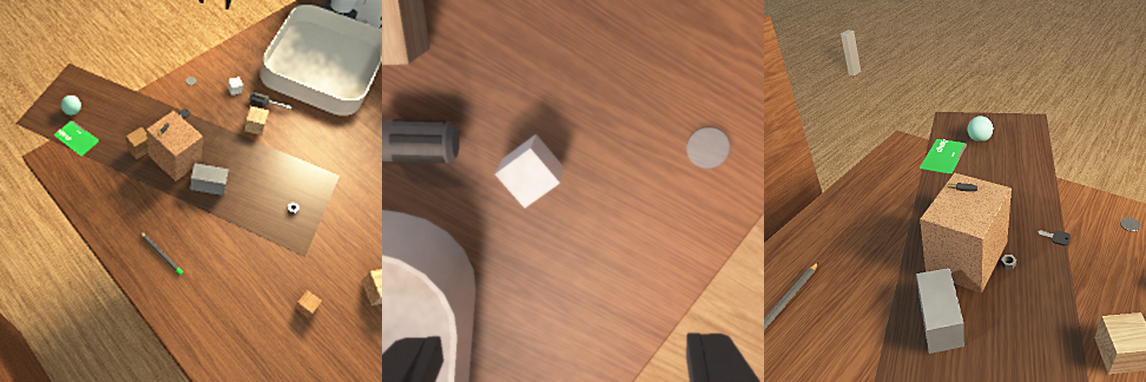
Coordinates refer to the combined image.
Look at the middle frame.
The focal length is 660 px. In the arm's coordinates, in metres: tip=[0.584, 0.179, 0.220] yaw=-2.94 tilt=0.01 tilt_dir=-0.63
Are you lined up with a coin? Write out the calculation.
Coin: at (708, 147)
Spot straight below the gripper: (607, 43)
Offset right in the image ≈ 0.058 m
Offset up in the image ≈ -0.061 m
Image right, in the arm's axes = (cos(yaw), sin(yaw)) = (cos(-2.94), sin(-2.94)) = (-0.980, -0.200)
Image up, in the arm's axes = (-sin(yaw), cos(yaw)) = (0.200, -0.980)
Move = offset right * image right + offset up * image up = 0.058 * (-0.980, -0.200) + (-0.061) * (0.200, -0.980) = (-0.069, 0.048) m
Goal = tip + move = (0.584, 0.179) + (-0.069, 0.048) = (0.515, 0.227) m
Distance to move = sqrt((-0.069)^2 + 0.048^2) = 0.084 m
Lined up (within 0.02 m)? 0.084 >= 0.02, so no
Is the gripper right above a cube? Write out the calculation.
Cube: at (529, 171)
Spot straight below the gripper: (607, 43)
Offset right in the image ≈ -0.044 m
Offset up in the image ≈ -0.066 m
Image right, in the arm's axes = (cos(yaw), sin(yaw)) = (cos(-2.94), sin(-2.94)) = (-0.980, -0.200)
Image up, in the arm's axes = (-sin(yaw), cos(yaw)) = (0.200, -0.980)
Move = offset right * image right + offset up * image up = -0.044 * (-0.980, -0.200) + (-0.066) * (0.200, -0.980) = (0.030, 0.073) m
Goal = tip + move = (0.584, 0.179) + (0.030, 0.073) = (0.614, 0.252) m
Distance to move = sqrt(0.030^2 + 0.073^2) = 0.079 m
Lined up (within 0.02 m)? 0.079 >= 0.02, so no
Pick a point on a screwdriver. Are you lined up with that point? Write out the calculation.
Screwdriver: at (400, 140)
Spot straight below the gripper: (607, 43)
Offset right in the image ≈ -0.114 m
Offset up in the image ≈ -0.048 m
Image right, in the arm's axes = (cos(yaw), sin(yaw)) = (cos(-2.94), sin(-2.94)) = (-0.980, -0.200)
Image up, in the arm's axes = (-sin(yaw), cos(yaw)) = (0.200, -0.980)
Move = offset right * image right + offset up * image up = -0.114 * (-0.980, -0.200) + (-0.048) * (0.200, -0.980) = (0.102, 0.070) m
Goal = tip + move = (0.584, 0.179) + (0.102, 0.070) = (0.686, 0.249) m
Distance to move = sqrt(0.102^2 + 0.070^2) = 0.124 m
Lined up (within 0.02 m)? 0.124 >= 0.02, so no
